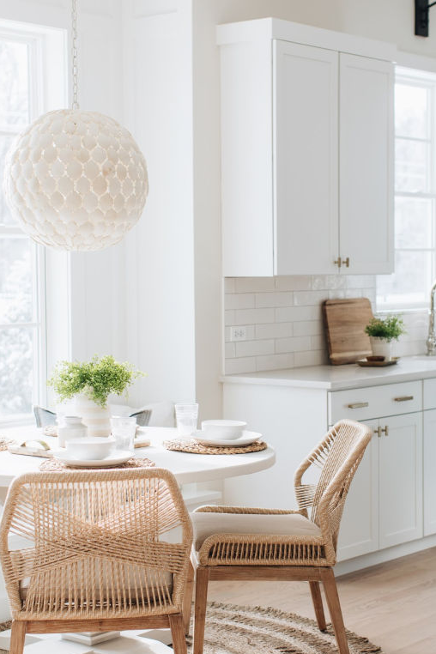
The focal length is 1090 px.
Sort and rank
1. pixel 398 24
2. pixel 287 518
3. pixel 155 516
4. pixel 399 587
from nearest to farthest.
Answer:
pixel 155 516 → pixel 287 518 → pixel 399 587 → pixel 398 24

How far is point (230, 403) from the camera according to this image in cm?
494

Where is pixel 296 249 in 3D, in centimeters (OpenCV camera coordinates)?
(35, -35, 485)

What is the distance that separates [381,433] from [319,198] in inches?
43.4

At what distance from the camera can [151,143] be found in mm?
4976

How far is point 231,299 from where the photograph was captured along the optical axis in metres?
5.00

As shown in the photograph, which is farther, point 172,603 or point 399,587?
point 399,587

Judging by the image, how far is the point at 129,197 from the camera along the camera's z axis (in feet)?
10.9

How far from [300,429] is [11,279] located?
1.43m

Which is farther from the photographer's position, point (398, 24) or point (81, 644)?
point (398, 24)

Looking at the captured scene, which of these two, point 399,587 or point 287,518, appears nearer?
point 287,518

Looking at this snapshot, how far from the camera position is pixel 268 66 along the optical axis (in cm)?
473

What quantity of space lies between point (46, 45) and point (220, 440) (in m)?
2.22

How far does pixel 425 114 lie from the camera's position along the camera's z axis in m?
6.27

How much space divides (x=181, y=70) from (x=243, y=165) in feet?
1.62

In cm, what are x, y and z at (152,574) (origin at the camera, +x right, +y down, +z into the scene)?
(-18, 68, 299)

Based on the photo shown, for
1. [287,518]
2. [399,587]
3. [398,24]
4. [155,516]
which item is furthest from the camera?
[398,24]

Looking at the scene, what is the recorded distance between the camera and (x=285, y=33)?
15.6 feet

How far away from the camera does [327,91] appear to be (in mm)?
4967

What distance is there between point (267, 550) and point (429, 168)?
3.49 m

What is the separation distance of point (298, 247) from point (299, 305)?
22.1 inches

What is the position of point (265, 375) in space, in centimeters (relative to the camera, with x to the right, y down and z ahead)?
(22, 22, 491)

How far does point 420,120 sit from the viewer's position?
6.23m
